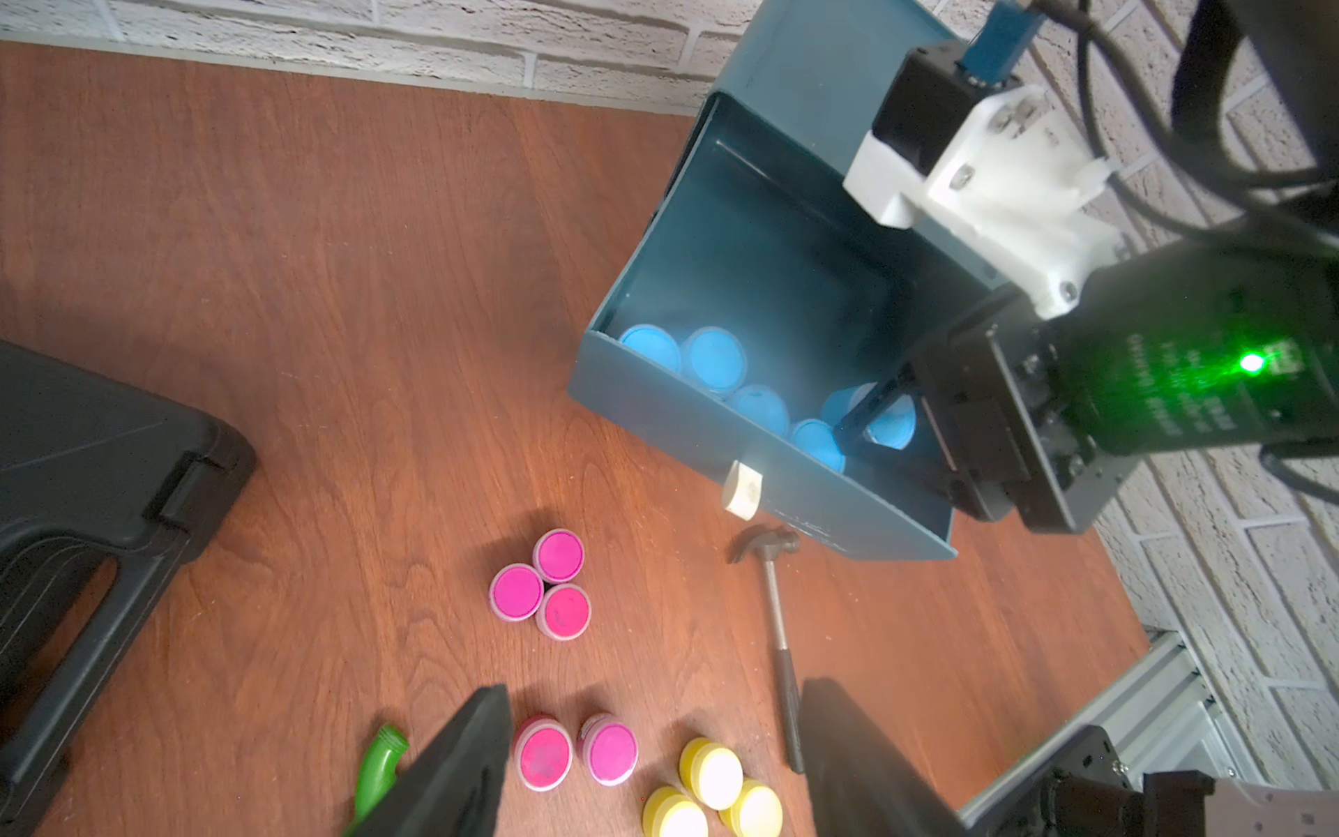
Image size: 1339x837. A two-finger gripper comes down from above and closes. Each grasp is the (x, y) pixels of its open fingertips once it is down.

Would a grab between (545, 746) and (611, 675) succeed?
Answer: No

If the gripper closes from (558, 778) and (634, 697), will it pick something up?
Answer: No

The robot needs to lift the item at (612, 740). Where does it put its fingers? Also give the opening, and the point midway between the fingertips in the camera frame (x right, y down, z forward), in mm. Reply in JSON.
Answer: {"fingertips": [[583, 809], [618, 681]], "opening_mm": 71, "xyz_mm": [-38, 193, 310]}

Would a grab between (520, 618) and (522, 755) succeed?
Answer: No

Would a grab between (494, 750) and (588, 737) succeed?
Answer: No

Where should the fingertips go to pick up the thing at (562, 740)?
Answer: [[536, 688], [539, 806]]

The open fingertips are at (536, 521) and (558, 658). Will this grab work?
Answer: Yes

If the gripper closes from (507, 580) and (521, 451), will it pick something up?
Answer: No

